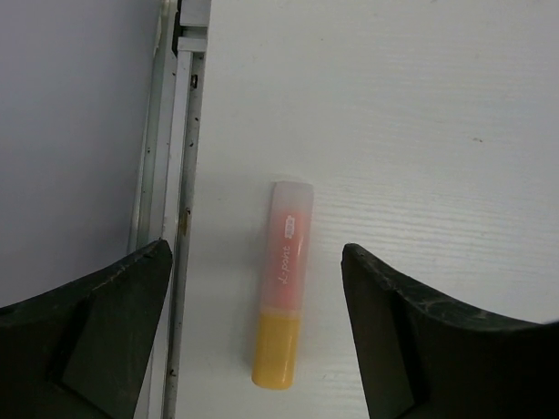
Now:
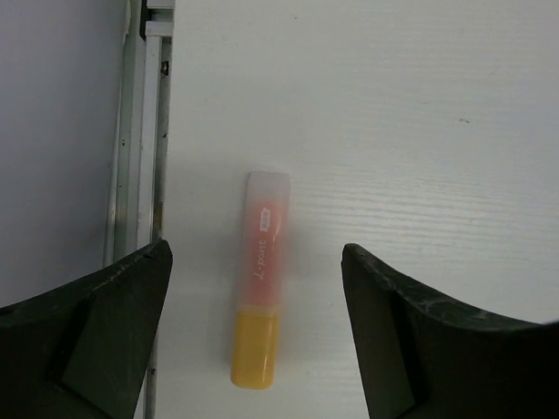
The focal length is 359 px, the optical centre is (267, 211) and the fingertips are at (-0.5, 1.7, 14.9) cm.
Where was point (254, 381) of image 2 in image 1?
[274, 381]
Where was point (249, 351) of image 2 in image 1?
[272, 352]
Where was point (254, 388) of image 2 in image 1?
[274, 388]
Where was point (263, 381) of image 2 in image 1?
[283, 382]
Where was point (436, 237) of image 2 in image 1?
[450, 249]
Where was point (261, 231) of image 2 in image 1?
[286, 238]
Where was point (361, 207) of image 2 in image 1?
[380, 218]
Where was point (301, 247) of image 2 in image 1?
[322, 255]
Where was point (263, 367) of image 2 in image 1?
[284, 368]
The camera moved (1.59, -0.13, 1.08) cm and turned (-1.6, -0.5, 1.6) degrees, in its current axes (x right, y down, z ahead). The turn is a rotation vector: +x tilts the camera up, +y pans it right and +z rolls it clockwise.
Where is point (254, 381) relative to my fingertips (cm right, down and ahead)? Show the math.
Match in image 1: (274, 381)
Lens distortion: small
Without the rotation = (274, 381) rotated by (1.6, 0.5, -1.6) degrees = (282, 369)
Disparity in x = 282 - 254 = 28 px
Pixels from centre = 282 - 267 = 15 px
Depth = (focal length * move right - pixels from centre * move ahead) / disparity = (359 * 1.59 - 15 * 1.08) / 28 = (570.81 - 16.2) / 28 = 554.61 / 28 = 19.8 cm
Right of the camera = (x - centre x) * depth / focal length = (254 - 267) * 19.8 / 359 = -0.7 cm
Down from the camera = (y - centre y) * depth / focal length = (381 - 211) * 19.8 / 359 = 9.4 cm
From the fingertips = (right, down, depth) - fingertips = (-0.7, 9.4, 19.8) - (-0.5, 1.7, 14.9) = (-0.2, 7.7, 4.9) cm
If I closed now, would that point be between the fingertips? no
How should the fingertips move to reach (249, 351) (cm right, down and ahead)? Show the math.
Match in image 1: (272, 352)
Lens distortion: small
Without the rotation = (272, 352) rotated by (1.6, 0.5, -1.6) degrees = (279, 340)
Disparity in x = 279 - 249 = 30 px
Pixels from centre = 279 - 267 = 12 px
Depth = (focal length * move right - pixels from centre * move ahead) / disparity = (359 * 1.59 - 12 * 1.08) / 30 = (570.81 - 12.96) / 30 = 557.85 / 30 = 18.6 cm
Right of the camera = (x - centre x) * depth / focal length = (249 - 267) * 18.6 / 359 = -0.9 cm
Down from the camera = (y - centre y) * depth / focal length = (351 - 211) * 18.6 / 359 = 7.3 cm
From the fingertips = (right, down, depth) - fingertips = (-0.9, 7.3, 18.6) - (-0.5, 1.7, 14.9) = (-0.4, 5.6, 3.7) cm
If I closed now, would that point be between the fingertips? no
